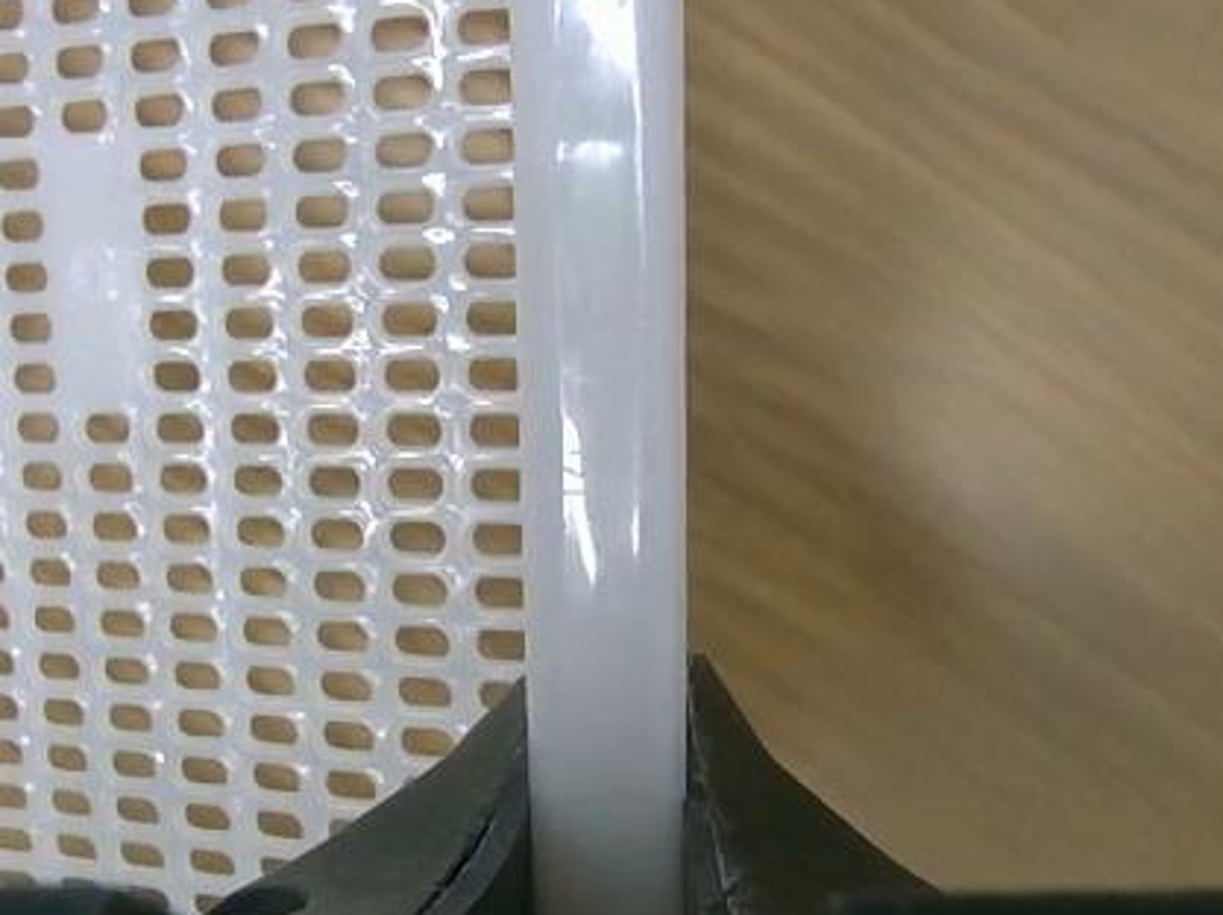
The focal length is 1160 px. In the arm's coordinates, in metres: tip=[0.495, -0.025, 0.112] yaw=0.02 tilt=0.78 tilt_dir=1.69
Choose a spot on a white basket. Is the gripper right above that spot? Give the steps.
White basket: at (133, 523)
Going straight down, the gripper lands at: (622, 683)
Error right in the picture ~ -0.111 m
Error up in the picture ~ 0.014 m
Picture right, in the arm's axes = (cos(yaw), sin(yaw)) = (cos(0.02), sin(0.02)) = (1.000, 0.020)
Picture up, in the arm's axes = (-sin(yaw), cos(yaw)) = (-0.020, 1.000)
Move = error right * picture right + error up * picture up = -0.111 * (1.000, 0.020) + 0.014 * (-0.020, 1.000) = (-0.111, 0.012) m
New position = tip + move = (0.495, -0.025) + (-0.111, 0.012) = (0.384, -0.013) m
Length of the move = sqrt((-0.111)**2 + 0.012**2) = 0.112 m
Lined up (within 0.02 m)? 0.112 >= 0.02, so no
